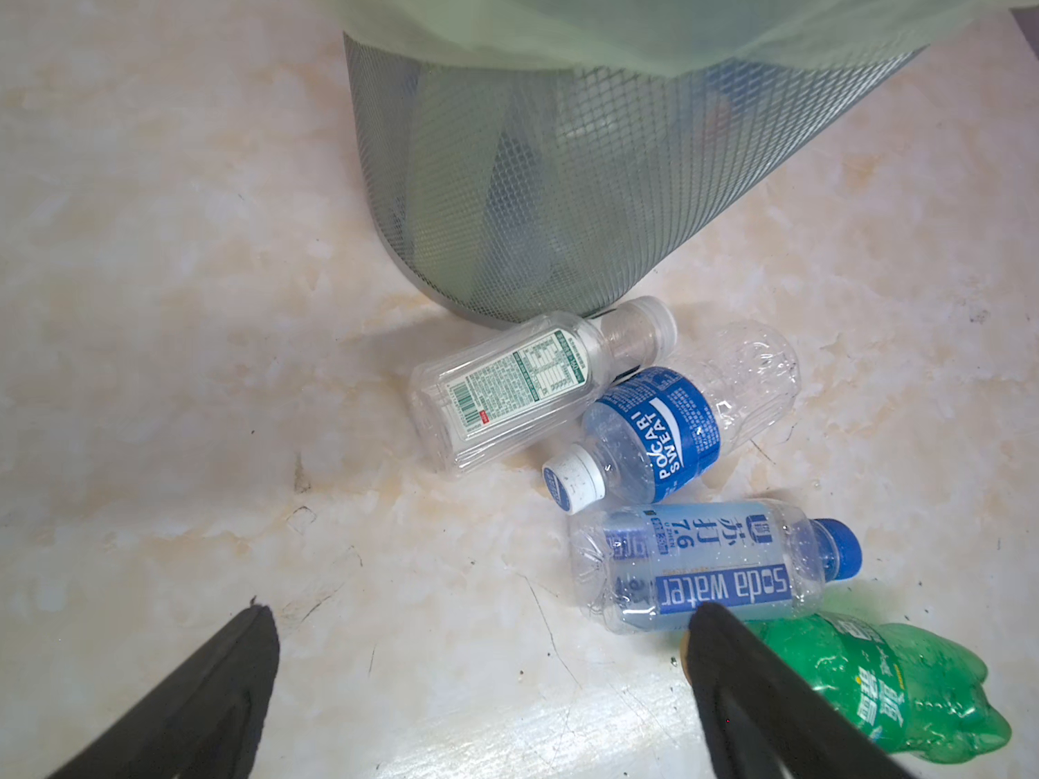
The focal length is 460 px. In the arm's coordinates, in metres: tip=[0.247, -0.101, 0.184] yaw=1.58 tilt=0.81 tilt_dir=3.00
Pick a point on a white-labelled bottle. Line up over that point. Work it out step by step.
White-labelled bottle: pixel (491, 397)
Spot straight below the gripper: (425, 579)
Error right in the picture: about 0.027 m
Error up in the picture: about 0.082 m
Picture right, in the arm's axes = (cos(yaw), sin(yaw)) = (cos(1.58), sin(1.58)) = (-0.009, 1.000)
Picture up, in the arm's axes = (-sin(yaw), cos(yaw)) = (-1.000, -0.009)
Move = error right * picture right + error up * picture up = 0.027 * (-0.009, 1.000) + 0.082 * (-1.000, -0.009) = (-0.082, 0.026) m
Target = tip + move = (0.247, -0.101) + (-0.082, 0.026) = (0.165, -0.075) m
Length of the move = sqrt((-0.082)^2 + 0.026^2) = 0.086 m
Lined up before moving (within 0.02 m)? 0.086 >= 0.02, so no
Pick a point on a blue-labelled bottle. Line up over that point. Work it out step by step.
Blue-labelled bottle: pixel (754, 558)
Spot straight below the gripper: (425, 579)
Error right in the picture: about 0.163 m
Error up in the picture: about 0.009 m
Picture right, in the arm's axes = (cos(yaw), sin(yaw)) = (cos(1.58), sin(1.58)) = (-0.009, 1.000)
Picture up, in the arm's axes = (-sin(yaw), cos(yaw)) = (-1.000, -0.009)
Move = error right * picture right + error up * picture up = 0.163 * (-0.009, 1.000) + 0.009 * (-1.000, -0.009) = (-0.010, 0.163) m
Target = tip + move = (0.247, -0.101) + (-0.010, 0.163) = (0.237, 0.062) m
Length of the move = sqrt((-0.010)^2 + 0.163^2) = 0.163 m
Lined up before moving (within 0.02 m)? 0.163 >= 0.02, so no
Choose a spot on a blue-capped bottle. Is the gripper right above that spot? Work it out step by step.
Blue-capped bottle: pixel (685, 411)
Spot straight below the gripper: (425, 579)
Error right in the picture: about 0.131 m
Error up in the picture: about 0.079 m
Picture right, in the arm's axes = (cos(yaw), sin(yaw)) = (cos(1.58), sin(1.58)) = (-0.009, 1.000)
Picture up, in the arm's axes = (-sin(yaw), cos(yaw)) = (-1.000, -0.009)
Move = error right * picture right + error up * picture up = 0.131 * (-0.009, 1.000) + 0.079 * (-1.000, -0.009) = (-0.080, 0.130) m
Target = tip + move = (0.247, -0.101) + (-0.080, 0.130) = (0.167, 0.029) m
Length of the move = sqrt((-0.080)^2 + 0.130^2) = 0.153 m
Lined up (within 0.02 m)? 0.153 >= 0.02, so no
